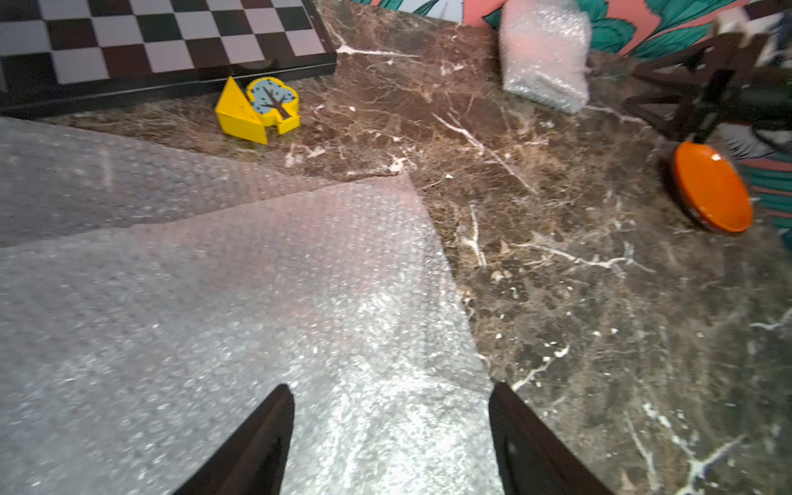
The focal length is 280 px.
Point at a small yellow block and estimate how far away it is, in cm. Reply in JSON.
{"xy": [240, 122], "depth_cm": 26.1}
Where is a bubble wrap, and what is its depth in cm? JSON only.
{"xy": [545, 28], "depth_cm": 43.2}
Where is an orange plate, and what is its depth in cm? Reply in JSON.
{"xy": [710, 184], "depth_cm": 46.8}
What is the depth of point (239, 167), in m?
0.270
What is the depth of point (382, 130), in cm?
33.3
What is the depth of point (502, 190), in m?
0.355
